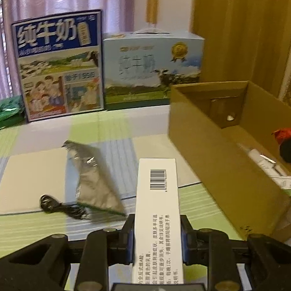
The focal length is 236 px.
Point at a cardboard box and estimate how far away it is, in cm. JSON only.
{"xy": [208, 149], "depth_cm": 38.3}
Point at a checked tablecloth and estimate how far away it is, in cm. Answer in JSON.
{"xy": [3, 175], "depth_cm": 41.7}
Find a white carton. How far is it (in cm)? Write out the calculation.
Location: (158, 210)
Endpoints: (135, 221), (180, 221)
Size in pixels = 180 - 135 = 45 px
Actual size ~ 2.5 cm
Distance = focal length * actual size / size in pixels = 236 * 2.5 / 45 = 13.1 cm
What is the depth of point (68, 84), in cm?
55.2
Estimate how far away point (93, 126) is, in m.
0.57
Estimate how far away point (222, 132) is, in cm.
33.2
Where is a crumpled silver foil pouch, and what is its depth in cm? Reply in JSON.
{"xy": [94, 181], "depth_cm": 35.5}
